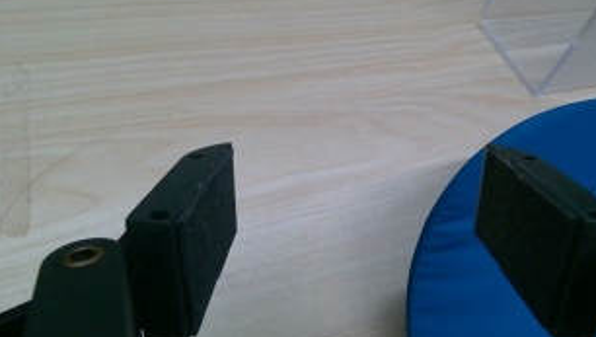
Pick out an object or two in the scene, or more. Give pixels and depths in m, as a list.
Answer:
- blue cap [505, 332]: 0.129 m

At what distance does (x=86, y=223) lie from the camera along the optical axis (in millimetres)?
159

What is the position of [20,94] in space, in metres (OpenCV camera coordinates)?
(-0.120, -0.032, 0.191)

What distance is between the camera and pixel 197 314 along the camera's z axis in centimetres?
7.9

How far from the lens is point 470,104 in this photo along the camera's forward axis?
21.6 cm

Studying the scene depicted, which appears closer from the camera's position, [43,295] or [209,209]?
[43,295]

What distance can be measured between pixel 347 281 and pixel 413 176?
0.194ft

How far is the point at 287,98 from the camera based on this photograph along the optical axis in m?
0.205

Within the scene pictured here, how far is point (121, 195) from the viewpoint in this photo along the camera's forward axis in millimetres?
167

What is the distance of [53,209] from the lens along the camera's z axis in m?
0.161

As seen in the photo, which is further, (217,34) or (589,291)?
(217,34)

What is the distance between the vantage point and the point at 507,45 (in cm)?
24.7

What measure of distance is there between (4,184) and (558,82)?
261 mm

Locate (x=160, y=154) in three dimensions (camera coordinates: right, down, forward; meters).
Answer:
(-0.056, -0.006, 0.179)

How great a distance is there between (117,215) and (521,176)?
13.8cm

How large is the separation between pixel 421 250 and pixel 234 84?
12.4 cm

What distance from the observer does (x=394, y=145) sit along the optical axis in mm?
194

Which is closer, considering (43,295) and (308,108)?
(43,295)
